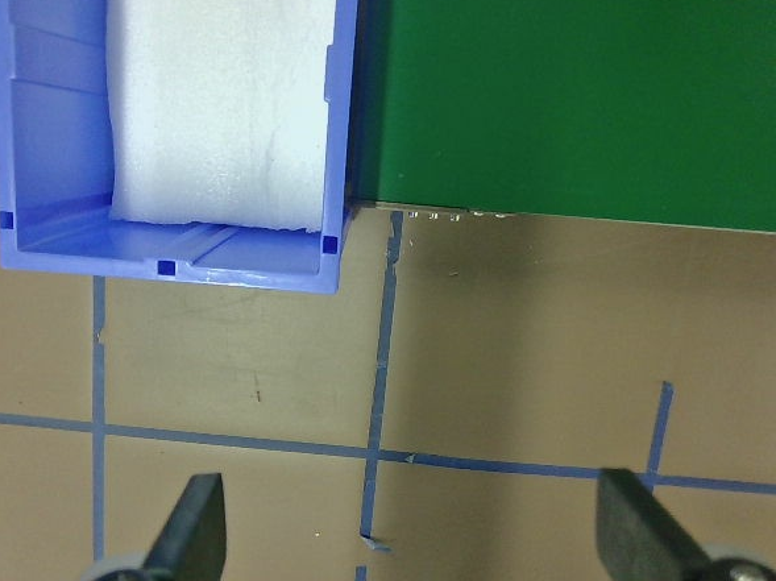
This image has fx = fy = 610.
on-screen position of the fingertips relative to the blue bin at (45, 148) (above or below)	below
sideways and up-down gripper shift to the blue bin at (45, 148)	208 mm left, then 106 mm up
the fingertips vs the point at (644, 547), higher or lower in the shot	higher
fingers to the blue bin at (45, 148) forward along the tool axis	230 mm
